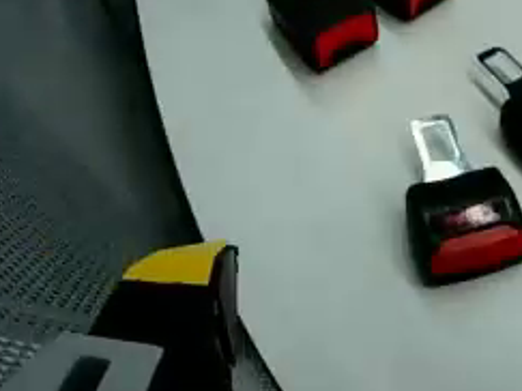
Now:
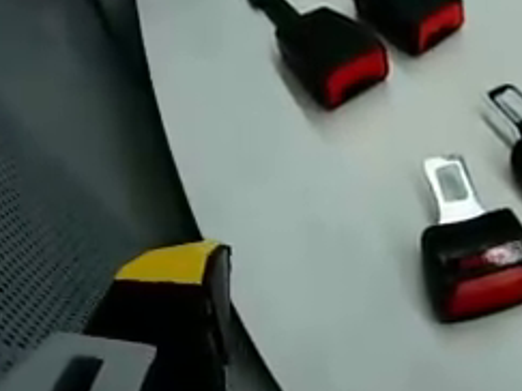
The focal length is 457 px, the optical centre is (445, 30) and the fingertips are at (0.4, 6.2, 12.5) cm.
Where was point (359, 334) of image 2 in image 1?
[345, 296]
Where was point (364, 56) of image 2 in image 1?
[353, 20]
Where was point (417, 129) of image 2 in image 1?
[407, 92]
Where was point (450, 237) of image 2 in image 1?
[435, 195]
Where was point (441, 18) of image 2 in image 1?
out of view
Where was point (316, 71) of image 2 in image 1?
[306, 36]
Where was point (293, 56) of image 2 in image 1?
[284, 22]
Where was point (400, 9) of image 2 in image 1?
out of view
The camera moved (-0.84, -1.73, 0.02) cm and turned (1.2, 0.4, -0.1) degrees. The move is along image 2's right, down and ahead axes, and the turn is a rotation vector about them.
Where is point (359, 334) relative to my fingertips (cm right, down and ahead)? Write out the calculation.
Same point in image 1: (345, 296)
Lens distortion: too large to triangulate
Estimated depth ≈ 18.0 cm
Right of the camera ≈ -4.1 cm
Down from the camera ≈ 14.5 cm
From the fingertips = (right, down, depth) − fingertips = (-4.1, 14.5, 18.0) − (0.4, 6.2, 12.5) = (-4.5, 8.3, 5.5) cm
Is that point where the fingertips would close? no
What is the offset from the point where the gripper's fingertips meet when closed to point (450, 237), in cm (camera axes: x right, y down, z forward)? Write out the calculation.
Same point in image 1: (435, 195)
Lens distortion: too large to triangulate
Estimated depth ≈ 20.0 cm
Right of the camera ≈ 0.2 cm
Down from the camera ≈ 9.7 cm
From the fingertips = (right, down, depth) − fingertips = (0.2, 9.7, 20.0) − (0.4, 6.2, 12.5) = (-0.2, 3.5, 7.5) cm
Is that point where the fingertips would close? no
